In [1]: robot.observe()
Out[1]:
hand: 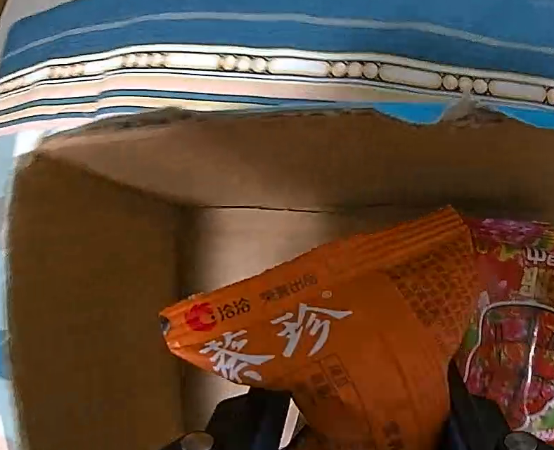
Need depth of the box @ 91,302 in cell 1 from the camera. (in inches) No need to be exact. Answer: Looks like 5 inches.
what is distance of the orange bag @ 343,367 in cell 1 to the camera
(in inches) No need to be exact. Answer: I'd say 3 inches.
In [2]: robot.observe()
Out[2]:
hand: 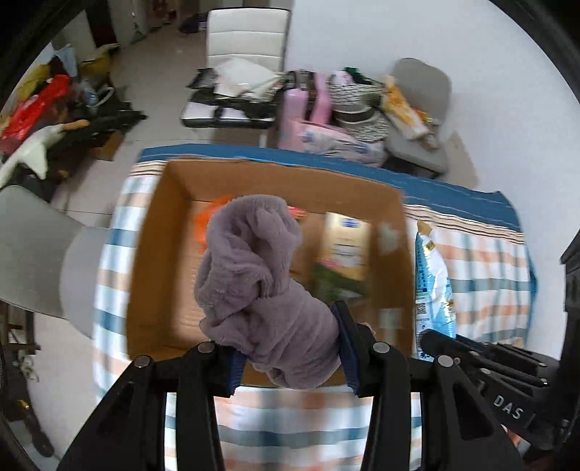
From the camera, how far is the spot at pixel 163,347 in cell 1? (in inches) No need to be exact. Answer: 7 inches, roughly.
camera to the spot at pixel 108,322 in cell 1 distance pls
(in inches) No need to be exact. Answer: 5 inches, roughly.
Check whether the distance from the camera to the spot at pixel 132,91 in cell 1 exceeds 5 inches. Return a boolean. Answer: True
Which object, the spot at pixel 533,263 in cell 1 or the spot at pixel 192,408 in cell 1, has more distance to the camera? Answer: the spot at pixel 192,408 in cell 1
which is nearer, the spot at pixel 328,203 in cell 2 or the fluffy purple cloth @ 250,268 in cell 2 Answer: Pretty sure it's the fluffy purple cloth @ 250,268 in cell 2.
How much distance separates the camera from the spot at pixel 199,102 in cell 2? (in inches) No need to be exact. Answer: Around 31 inches.
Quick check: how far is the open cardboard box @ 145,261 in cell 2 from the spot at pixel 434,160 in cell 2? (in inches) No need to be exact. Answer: Straight line: 48 inches.
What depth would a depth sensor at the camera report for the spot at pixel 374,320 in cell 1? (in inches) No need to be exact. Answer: Looks like 4 inches.
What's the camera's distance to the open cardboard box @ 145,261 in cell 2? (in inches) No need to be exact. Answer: Around 9 inches.
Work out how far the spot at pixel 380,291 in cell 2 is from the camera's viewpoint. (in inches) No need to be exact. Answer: It's 12 inches away.
